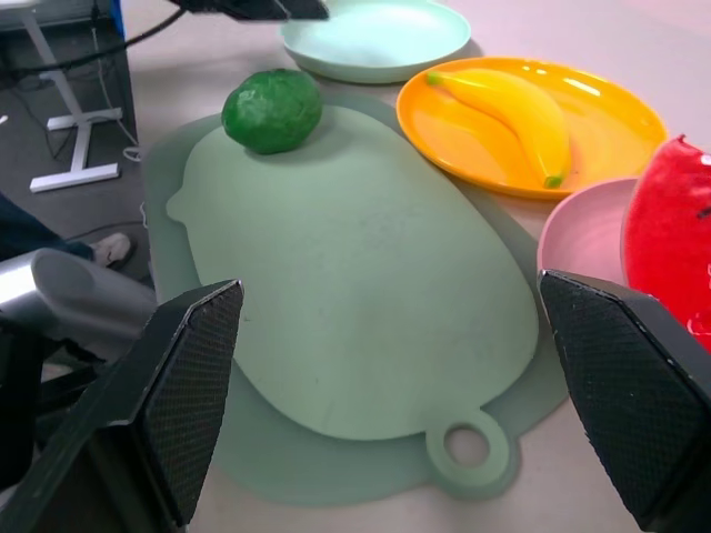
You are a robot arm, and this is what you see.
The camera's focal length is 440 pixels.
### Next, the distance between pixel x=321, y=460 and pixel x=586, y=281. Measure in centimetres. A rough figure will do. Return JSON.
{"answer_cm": 13}

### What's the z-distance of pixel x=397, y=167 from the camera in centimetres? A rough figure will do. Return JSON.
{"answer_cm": 31}

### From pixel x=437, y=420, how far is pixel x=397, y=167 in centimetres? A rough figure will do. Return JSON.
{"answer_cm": 18}

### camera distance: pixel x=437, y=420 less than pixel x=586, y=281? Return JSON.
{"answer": false}

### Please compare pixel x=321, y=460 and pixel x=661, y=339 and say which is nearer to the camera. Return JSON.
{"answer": "pixel x=661, y=339"}

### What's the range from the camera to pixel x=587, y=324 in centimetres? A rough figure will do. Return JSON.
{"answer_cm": 8}

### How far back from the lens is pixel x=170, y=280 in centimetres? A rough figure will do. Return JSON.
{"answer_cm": 25}

